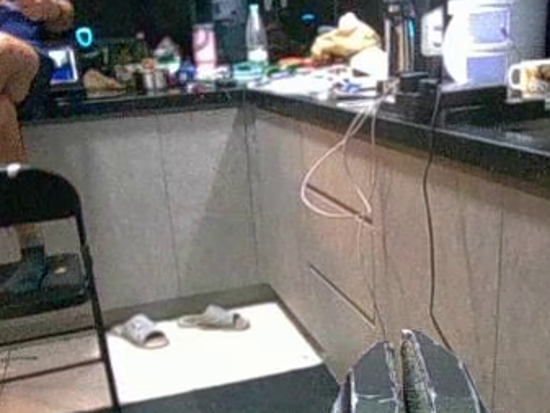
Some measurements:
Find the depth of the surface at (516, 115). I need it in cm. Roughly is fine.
127
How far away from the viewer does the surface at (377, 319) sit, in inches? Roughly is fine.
55
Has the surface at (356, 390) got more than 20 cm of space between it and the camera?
No
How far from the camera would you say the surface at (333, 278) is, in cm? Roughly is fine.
160
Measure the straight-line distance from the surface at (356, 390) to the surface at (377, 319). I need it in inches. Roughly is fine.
53
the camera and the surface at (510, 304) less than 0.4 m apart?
No
